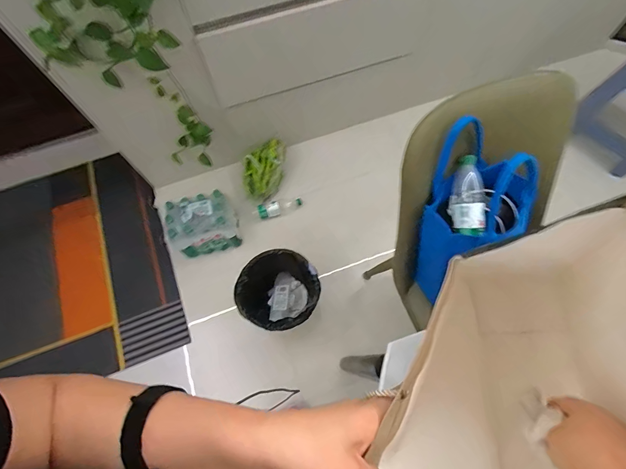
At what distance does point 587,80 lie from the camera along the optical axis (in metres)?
1.84

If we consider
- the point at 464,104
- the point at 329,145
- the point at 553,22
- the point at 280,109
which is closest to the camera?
the point at 464,104

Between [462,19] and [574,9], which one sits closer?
[462,19]

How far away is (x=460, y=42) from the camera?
1.46 metres

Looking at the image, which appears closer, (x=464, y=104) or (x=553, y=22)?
(x=464, y=104)

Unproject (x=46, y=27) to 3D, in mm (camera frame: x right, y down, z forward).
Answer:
(-565, -438, 708)

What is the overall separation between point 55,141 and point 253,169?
790 mm

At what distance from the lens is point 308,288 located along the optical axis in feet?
4.17

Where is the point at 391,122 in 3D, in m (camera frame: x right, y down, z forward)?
(0.361, -0.513, 1.531)

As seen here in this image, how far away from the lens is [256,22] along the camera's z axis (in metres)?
1.00

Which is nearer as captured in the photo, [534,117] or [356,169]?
[534,117]

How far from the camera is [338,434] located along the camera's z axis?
0.825 feet

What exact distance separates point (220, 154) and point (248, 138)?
136mm

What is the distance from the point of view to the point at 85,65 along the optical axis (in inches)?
33.33

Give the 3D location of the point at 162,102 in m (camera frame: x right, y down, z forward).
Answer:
(-0.479, -0.420, 1.062)

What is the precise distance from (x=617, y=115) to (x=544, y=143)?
3.058 feet

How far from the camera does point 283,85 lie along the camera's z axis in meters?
1.22

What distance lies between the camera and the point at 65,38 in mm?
718

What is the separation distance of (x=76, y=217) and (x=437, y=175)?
59.11 inches

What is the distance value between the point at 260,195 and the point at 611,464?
50.36 inches

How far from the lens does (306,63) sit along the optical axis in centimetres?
119.4

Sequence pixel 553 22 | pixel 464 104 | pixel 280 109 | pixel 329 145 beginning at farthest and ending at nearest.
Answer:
pixel 553 22, pixel 329 145, pixel 280 109, pixel 464 104

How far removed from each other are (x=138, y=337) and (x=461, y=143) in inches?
48.39
